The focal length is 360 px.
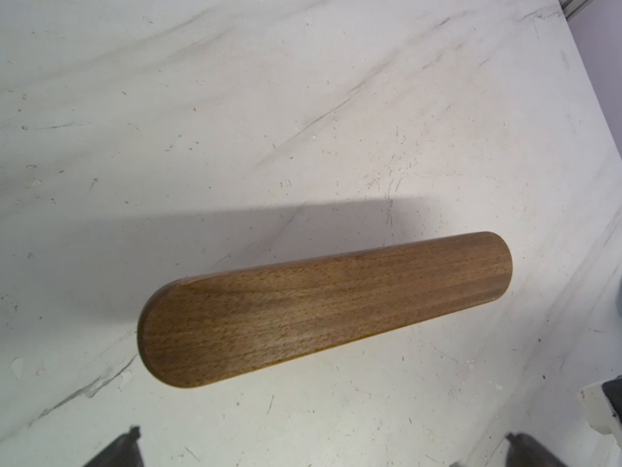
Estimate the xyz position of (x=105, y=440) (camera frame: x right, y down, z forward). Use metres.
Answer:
(-0.120, 0.114, 0.216)

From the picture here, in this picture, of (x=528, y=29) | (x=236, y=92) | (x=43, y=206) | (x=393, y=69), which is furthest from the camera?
(x=528, y=29)

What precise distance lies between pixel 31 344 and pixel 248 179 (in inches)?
6.82

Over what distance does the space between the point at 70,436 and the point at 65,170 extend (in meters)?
0.156

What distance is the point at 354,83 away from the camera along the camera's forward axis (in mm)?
381

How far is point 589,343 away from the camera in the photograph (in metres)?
0.401

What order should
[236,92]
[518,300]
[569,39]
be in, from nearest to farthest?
[236,92] < [518,300] < [569,39]

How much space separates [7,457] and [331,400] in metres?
0.192

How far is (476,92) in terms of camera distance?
0.460 meters

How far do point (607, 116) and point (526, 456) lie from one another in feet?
2.473

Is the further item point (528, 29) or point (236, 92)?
point (528, 29)

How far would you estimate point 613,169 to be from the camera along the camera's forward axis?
0.538 metres

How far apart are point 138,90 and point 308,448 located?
281 mm

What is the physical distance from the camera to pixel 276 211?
0.303 m

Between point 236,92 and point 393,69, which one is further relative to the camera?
point 393,69

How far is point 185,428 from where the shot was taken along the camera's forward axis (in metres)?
0.232

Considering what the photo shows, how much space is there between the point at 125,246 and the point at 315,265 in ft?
0.449

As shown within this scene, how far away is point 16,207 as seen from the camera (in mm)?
238

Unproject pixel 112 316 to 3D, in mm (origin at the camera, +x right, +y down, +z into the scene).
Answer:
(-126, 50, 238)

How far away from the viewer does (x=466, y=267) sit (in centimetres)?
25.1

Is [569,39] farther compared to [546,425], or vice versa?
[569,39]

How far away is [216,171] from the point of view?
29.4 cm

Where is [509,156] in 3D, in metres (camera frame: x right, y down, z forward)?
(0.248, -0.089, 0.447)
